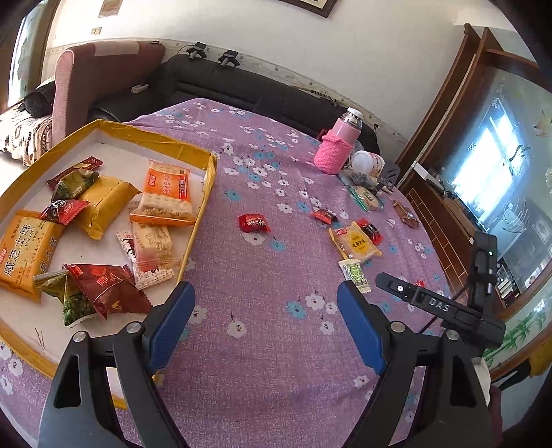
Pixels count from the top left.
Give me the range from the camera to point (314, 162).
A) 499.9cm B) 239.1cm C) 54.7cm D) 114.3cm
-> C
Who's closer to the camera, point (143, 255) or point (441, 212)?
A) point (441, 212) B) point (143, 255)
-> B
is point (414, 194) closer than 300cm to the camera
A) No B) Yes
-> B
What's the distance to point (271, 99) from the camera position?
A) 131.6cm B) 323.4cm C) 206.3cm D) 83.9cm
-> A
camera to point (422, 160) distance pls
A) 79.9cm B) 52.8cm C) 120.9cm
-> C
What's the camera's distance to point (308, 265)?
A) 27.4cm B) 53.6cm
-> A
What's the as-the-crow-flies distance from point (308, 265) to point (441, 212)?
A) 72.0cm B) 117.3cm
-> B
